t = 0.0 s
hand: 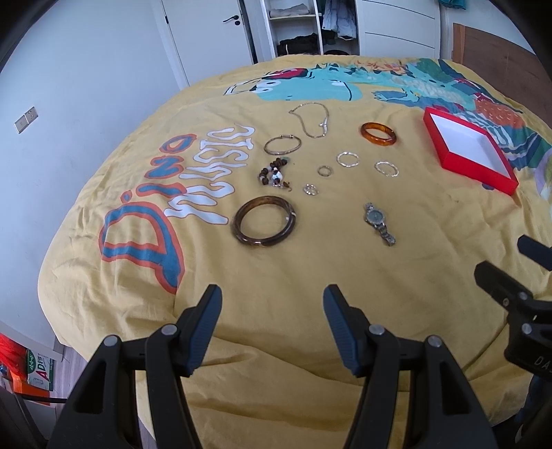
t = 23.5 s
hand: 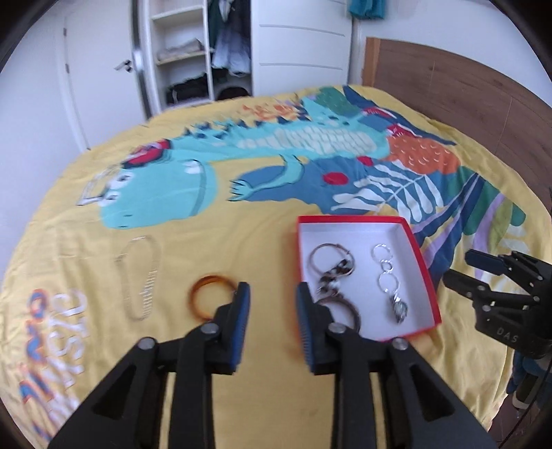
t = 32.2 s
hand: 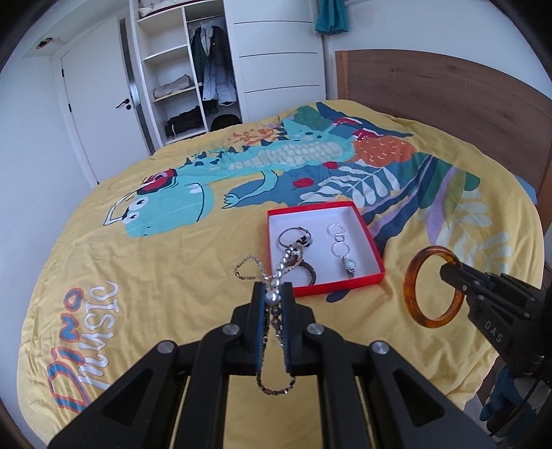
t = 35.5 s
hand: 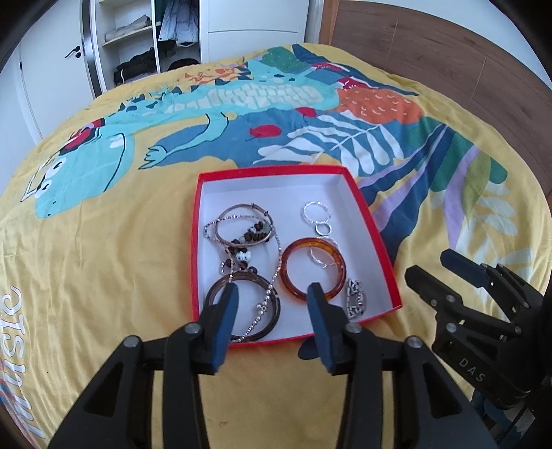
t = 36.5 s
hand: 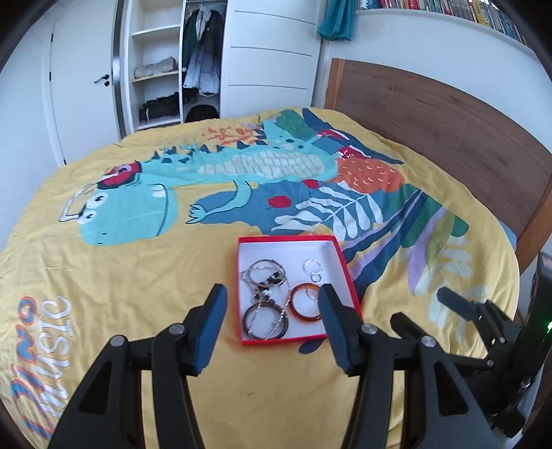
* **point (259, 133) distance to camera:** 92cm
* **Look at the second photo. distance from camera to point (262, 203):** 41cm
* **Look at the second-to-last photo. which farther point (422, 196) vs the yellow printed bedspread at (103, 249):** point (422, 196)
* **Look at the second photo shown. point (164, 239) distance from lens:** 35cm
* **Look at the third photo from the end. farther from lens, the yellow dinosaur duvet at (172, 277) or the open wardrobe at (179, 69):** the open wardrobe
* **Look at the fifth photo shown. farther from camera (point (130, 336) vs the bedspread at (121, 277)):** the bedspread at (121, 277)
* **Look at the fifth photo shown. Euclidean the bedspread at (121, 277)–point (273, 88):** 153cm
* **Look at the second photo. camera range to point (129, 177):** 50cm
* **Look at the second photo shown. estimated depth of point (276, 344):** 24cm
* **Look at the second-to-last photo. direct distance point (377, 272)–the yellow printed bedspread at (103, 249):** 36cm
